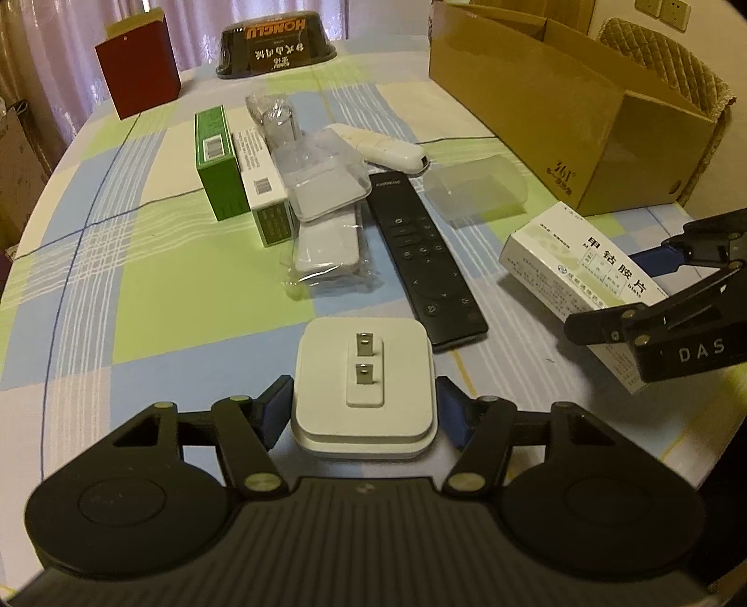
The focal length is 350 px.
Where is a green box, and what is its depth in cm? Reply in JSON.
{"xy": [216, 163], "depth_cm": 22.2}
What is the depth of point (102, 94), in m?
0.959
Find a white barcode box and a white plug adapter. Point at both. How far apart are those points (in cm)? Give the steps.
White barcode box: at (559, 256), depth ≈ 17.8 cm
White plug adapter: at (364, 386), depth ≈ 13.2 cm
Gap in the image plane ≈ 12.6 cm
Depth gap = 17.8 - 13.2 = 4.6 cm
Total distance = √(gap in the image plane² + depth gap²) = √(12.6² + 4.6²) = 13.4 cm
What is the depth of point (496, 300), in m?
0.216
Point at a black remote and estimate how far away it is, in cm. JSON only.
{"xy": [444, 306], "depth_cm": 19.8}
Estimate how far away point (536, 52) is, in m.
0.224
